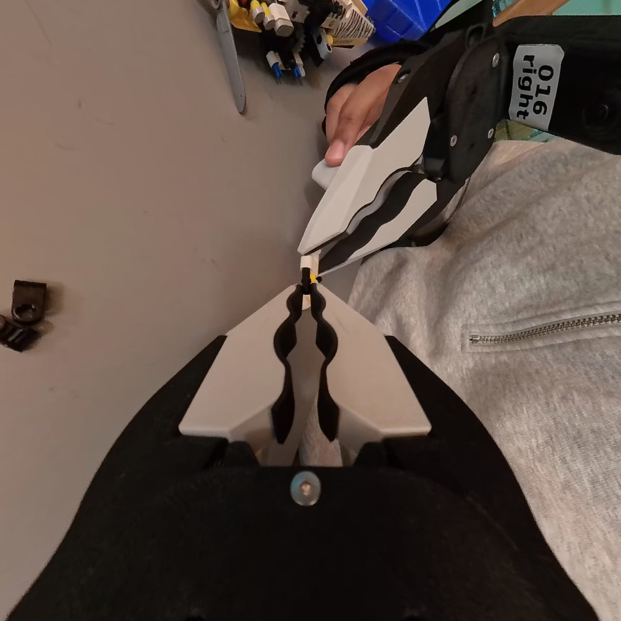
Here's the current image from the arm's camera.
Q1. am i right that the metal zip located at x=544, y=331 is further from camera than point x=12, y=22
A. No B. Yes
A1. B

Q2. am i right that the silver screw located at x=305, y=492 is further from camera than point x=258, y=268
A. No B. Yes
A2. A

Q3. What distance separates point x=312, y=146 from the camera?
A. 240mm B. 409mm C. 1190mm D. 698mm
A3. A

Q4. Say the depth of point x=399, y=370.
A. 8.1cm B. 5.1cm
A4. A

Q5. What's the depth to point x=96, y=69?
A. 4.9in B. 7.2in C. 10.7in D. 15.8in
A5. A

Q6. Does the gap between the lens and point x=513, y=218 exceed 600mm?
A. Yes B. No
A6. B

